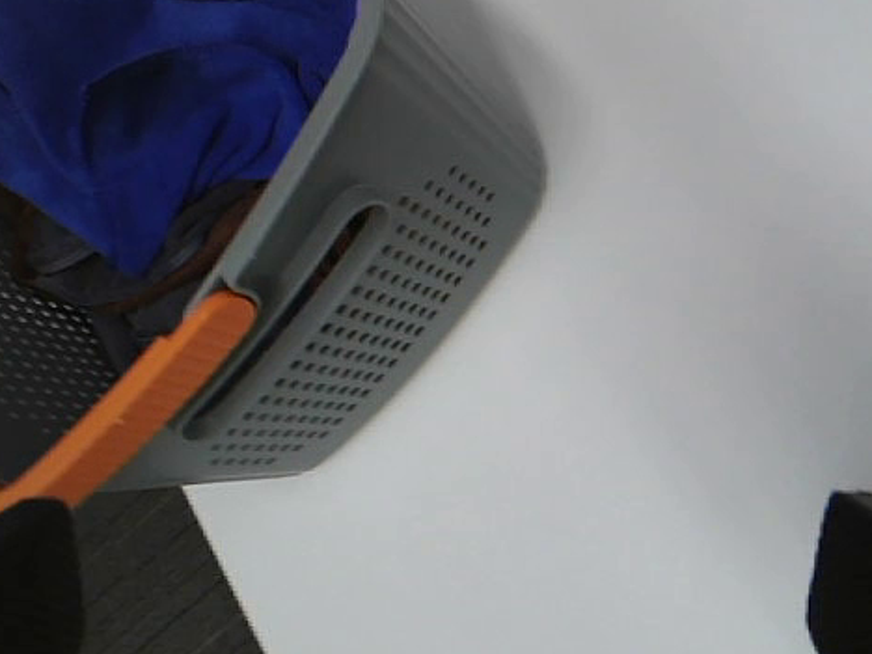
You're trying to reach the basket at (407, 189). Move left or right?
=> Easy: left.
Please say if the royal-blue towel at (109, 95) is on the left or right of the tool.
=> Left, no doubt.
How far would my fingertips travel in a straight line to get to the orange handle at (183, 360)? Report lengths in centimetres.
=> roughly 19.9 centimetres
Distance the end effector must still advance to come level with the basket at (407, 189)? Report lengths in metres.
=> That'd be 0.239 metres.
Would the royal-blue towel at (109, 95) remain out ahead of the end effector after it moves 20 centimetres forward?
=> yes
